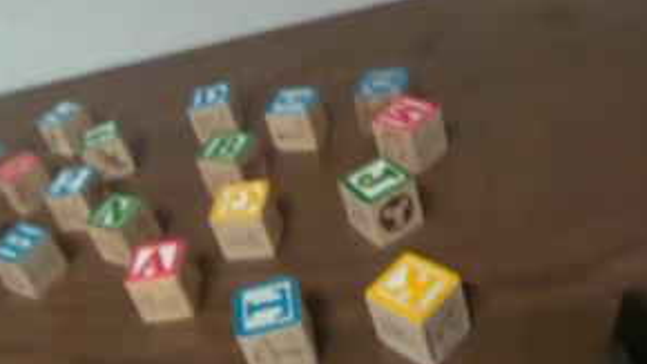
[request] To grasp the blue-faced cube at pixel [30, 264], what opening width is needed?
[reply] 0.036 m
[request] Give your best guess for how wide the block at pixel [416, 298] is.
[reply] 0.041 m
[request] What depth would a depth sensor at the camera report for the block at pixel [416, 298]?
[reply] 0.301 m
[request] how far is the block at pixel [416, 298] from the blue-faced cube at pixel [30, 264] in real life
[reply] 0.228 m
